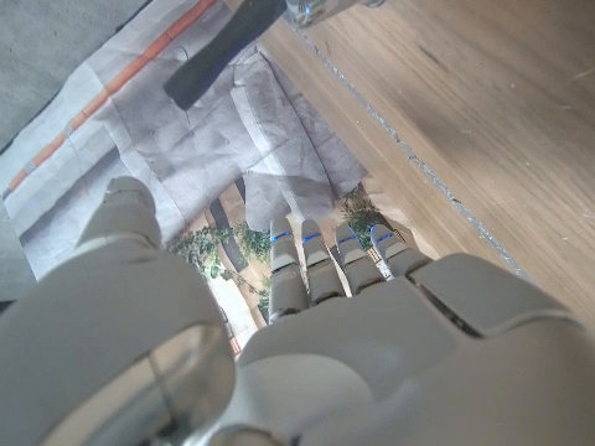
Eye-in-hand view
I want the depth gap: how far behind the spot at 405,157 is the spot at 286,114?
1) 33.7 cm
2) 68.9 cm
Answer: 1) 33.7 cm
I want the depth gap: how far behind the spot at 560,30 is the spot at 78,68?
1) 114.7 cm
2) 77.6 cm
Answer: 2) 77.6 cm
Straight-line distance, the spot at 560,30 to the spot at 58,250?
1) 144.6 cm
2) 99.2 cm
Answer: 2) 99.2 cm
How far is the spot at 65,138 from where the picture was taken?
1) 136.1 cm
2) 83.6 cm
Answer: 2) 83.6 cm
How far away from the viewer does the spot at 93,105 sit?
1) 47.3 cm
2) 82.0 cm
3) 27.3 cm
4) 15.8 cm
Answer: 2) 82.0 cm
